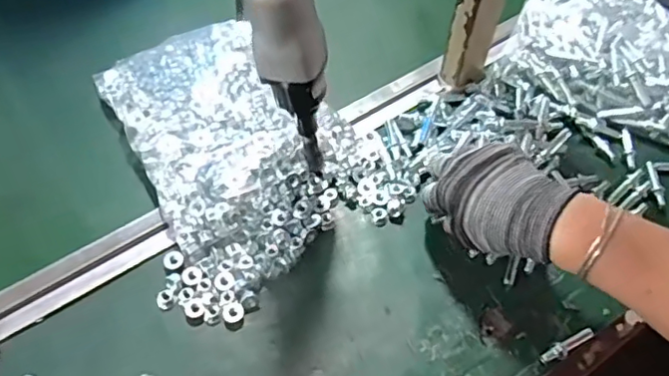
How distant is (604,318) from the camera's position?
486mm

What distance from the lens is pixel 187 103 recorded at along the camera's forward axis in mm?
561

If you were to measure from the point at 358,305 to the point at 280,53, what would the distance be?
0.221 metres

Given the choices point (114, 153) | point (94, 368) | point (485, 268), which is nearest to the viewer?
point (94, 368)

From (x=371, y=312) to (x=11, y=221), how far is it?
1.110 ft

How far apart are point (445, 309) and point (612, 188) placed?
0.203 metres

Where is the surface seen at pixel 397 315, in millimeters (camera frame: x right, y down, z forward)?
(53, 107, 486)

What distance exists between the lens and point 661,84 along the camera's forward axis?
57.0 cm

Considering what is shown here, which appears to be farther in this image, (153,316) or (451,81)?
(451,81)

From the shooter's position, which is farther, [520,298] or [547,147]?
[547,147]

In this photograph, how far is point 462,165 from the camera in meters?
0.458

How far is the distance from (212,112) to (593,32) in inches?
15.71

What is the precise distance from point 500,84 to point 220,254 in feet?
1.070

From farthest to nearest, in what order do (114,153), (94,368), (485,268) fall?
(114,153)
(485,268)
(94,368)

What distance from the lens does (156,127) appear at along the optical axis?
21.56 inches

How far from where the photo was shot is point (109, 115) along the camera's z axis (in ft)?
1.956

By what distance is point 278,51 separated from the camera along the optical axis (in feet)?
1.305

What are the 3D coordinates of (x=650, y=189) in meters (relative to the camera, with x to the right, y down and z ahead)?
(0.292, 0.002, 0.537)

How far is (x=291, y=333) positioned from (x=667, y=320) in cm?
27.3

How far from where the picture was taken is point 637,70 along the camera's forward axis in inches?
22.56

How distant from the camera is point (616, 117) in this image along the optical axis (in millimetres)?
587

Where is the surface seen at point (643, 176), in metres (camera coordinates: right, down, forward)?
(0.291, -0.011, 0.547)

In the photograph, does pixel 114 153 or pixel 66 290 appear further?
pixel 114 153
